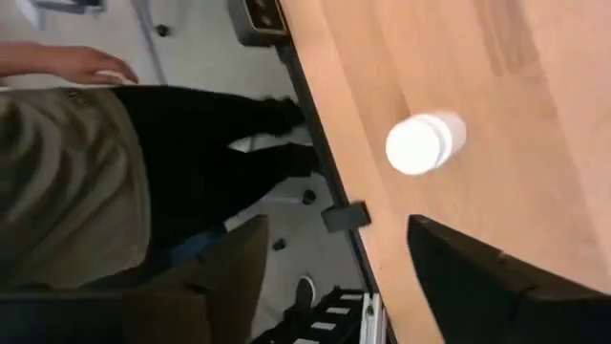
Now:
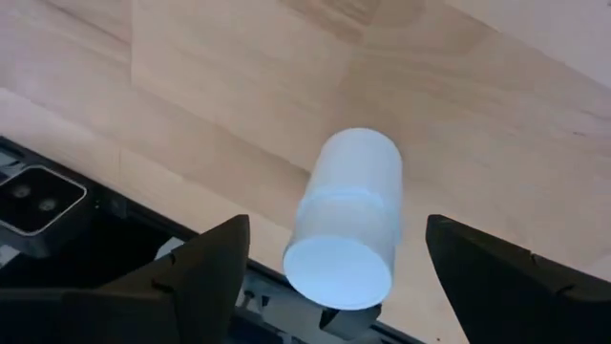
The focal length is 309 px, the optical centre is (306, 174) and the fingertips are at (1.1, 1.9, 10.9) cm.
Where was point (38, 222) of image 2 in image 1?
[259, 25]
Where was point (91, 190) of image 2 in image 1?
[286, 33]
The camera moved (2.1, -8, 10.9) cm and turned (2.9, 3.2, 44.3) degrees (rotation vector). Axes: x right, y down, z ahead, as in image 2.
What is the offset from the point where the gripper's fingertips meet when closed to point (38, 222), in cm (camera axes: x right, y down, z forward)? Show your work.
Same point in image 1: (259, 25)
Lens distortion: small
Without the rotation = (259, 25) rotated by (-2.9, -3.2, -44.3) degrees = (158, 121)
Shift in x = 158 - 38 = 120 px
Pixels from centre = 158 - 306 = -148 px
Depth = (focal length * move right - pixels from centre * move ahead) / shift = (309 * 2.1 - (-148) * 10.9) / 120 = (648.9 - (-1613.2)) / 120 = 2262.1 / 120 = 18.9 cm
Right of the camera ≈ -16.6 cm
Down from the camera ≈ 3.0 cm
Offset = (right, down, depth) - fingertips = (-16.6, 3.0, 18.9) - (1.1, 1.9, 10.9) = (-17.7, 1.1, 8.0) cm
Would the fingertips close on that exact spot? no
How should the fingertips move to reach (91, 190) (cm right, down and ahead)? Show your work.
Same point in image 1: (286, 33)
Lens distortion: small
Without the rotation = (286, 33) rotated by (-2.9, -3.2, -44.3) degrees = (184, 108)
Shift in x = 184 - 91 = 93 px
Pixels from centre = 184 - 306 = -122 px
Depth = (focal length * move right - pixels from centre * move ahead) / shift = (309 * 2.1 - (-122) * 10.9) / 93 = (648.9 - (-1329.8)) / 93 = 1978.7 / 93 = 21.3 cm
Right of the camera ≈ -15.0 cm
Down from the camera ≈ 1.1 cm
Offset = (right, down, depth) - fingertips = (-15.0, 1.1, 21.3) - (1.1, 1.9, 10.9) = (-16.1, -0.8, 10.4) cm
Would the fingertips close on that exact spot? no
